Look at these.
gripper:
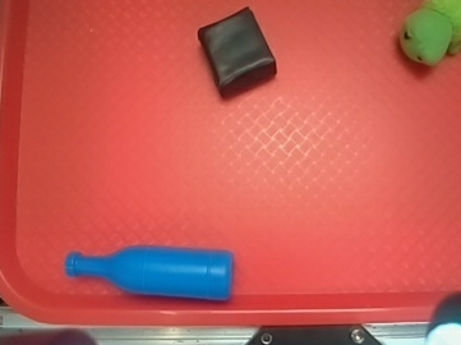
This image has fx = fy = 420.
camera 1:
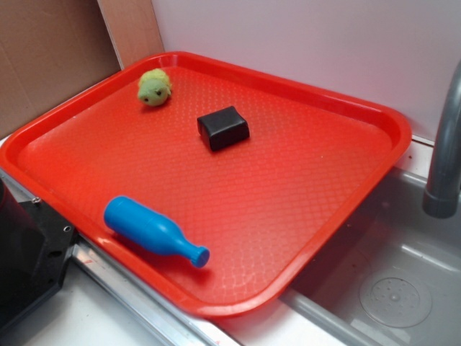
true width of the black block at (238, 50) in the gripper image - 4.1 centimetres
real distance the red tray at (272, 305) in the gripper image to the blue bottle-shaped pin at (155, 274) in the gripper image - 8.0 centimetres
